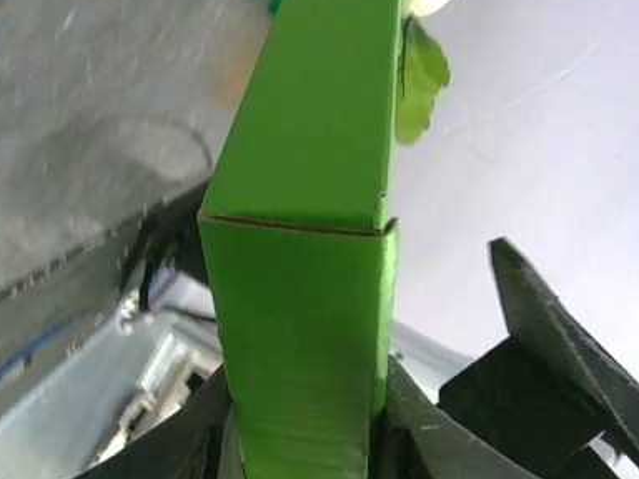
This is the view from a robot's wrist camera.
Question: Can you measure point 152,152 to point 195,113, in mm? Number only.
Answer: 56

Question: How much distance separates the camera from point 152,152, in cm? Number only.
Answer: 38.6

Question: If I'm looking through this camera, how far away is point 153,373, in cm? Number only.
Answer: 100.5

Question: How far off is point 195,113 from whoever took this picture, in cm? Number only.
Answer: 43.0

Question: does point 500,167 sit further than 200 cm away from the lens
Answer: nope

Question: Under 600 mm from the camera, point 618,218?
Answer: nope

